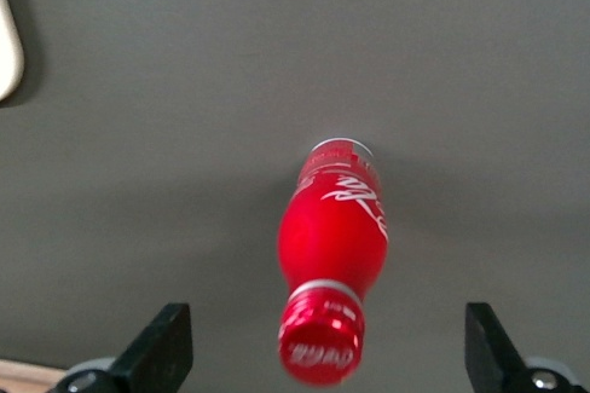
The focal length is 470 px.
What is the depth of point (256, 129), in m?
0.305
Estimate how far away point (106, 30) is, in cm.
28.9
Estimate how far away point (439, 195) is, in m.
0.317
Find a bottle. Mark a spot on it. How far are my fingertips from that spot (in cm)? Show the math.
Where the fingertips would meet: pixel (323, 312), depth ≈ 15.5 cm
Bottle: pixel (331, 241), depth ≈ 17.1 cm
Ahead = object depth − fingertip depth = 17.1 − 15.5 = 1.6 cm
Right of the fingertips ≈ 0.2 cm
Down from the fingertips ≈ -2.1 cm
Distance = √(ahead² + right² + down²) = √(1.6² + 0.2² + (-2.1)²) = 2.6 cm
